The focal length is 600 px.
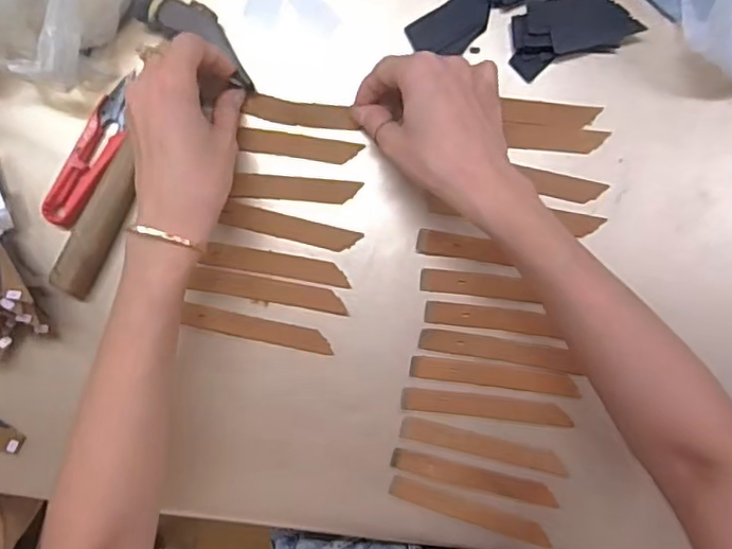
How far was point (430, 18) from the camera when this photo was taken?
455 mm

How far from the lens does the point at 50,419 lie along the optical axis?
1.475 ft

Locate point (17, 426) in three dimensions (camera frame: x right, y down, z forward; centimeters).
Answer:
(-25.7, 11.4, 44.9)

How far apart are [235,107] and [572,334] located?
0.270 m

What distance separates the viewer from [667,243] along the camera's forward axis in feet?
1.453

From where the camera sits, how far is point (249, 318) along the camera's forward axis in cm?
44.8

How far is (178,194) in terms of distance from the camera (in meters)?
0.380

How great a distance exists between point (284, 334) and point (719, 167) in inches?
13.47

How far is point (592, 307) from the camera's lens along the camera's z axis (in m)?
0.350

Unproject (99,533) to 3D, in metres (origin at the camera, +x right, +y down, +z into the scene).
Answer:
(-0.156, 0.153, 0.346)

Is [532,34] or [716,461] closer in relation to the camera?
[716,461]

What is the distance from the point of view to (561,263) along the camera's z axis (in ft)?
1.154

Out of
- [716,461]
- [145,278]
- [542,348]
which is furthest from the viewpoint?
[542,348]

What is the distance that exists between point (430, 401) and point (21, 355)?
0.303 meters

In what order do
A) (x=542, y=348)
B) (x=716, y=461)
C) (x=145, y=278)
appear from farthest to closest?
1. (x=542, y=348)
2. (x=145, y=278)
3. (x=716, y=461)

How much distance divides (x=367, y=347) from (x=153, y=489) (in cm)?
17.3

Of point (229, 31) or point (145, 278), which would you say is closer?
point (145, 278)

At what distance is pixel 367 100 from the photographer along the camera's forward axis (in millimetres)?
437

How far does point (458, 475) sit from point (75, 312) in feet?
1.010

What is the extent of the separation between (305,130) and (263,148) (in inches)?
1.33

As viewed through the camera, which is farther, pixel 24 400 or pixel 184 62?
pixel 24 400

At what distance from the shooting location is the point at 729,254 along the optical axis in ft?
1.462

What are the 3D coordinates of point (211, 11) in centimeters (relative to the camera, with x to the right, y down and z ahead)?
(-10.6, -17.9, 44.9)
